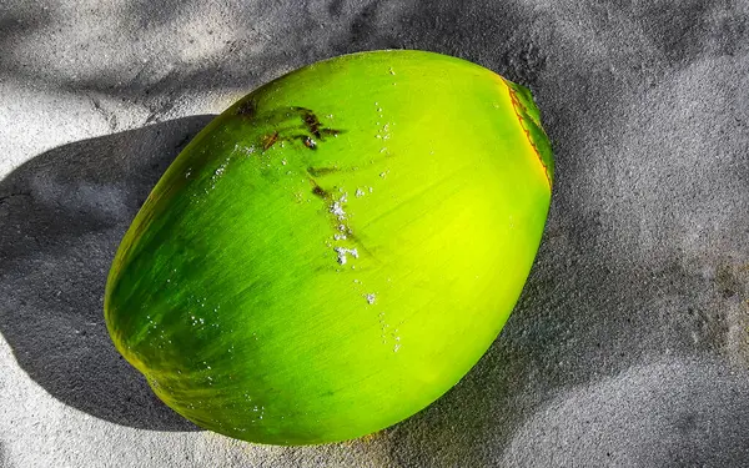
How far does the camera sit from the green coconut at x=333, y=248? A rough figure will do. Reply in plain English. I'd say 54 centimetres.
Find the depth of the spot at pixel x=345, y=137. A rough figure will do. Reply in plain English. Estimated at 55 centimetres.
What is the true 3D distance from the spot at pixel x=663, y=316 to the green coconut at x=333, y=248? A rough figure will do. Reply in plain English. approx 27 centimetres
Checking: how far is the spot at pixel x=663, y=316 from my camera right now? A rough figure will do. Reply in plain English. It's roughly 70 centimetres from the lens.
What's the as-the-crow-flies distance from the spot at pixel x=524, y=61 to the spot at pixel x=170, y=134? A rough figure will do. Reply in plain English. About 24 centimetres apart.
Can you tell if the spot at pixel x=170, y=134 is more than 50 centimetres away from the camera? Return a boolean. True
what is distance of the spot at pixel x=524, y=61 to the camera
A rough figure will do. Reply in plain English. The camera is 73 centimetres from the spot at pixel x=524, y=61.
